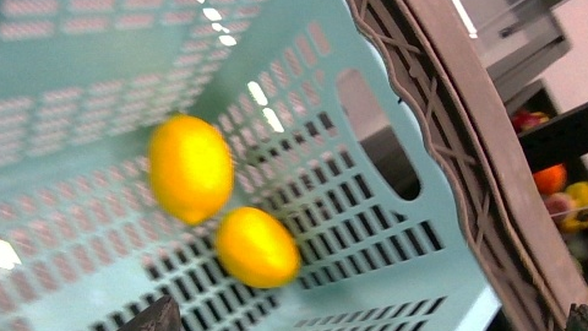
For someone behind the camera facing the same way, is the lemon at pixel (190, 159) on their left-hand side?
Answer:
yes
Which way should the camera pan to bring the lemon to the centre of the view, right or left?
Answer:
left
